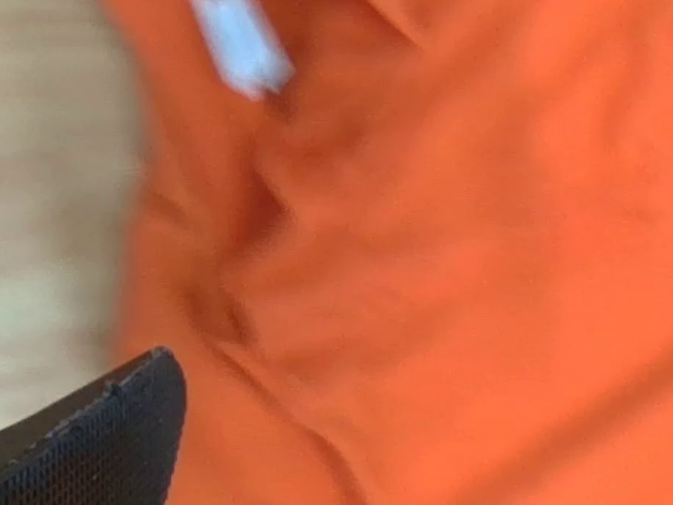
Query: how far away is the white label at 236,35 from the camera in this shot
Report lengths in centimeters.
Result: ~27.3 cm
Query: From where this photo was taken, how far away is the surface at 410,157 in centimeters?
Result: ~30.9 cm
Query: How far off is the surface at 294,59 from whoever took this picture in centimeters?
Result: ~29.8 cm
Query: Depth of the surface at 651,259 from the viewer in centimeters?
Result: ~33.1 cm
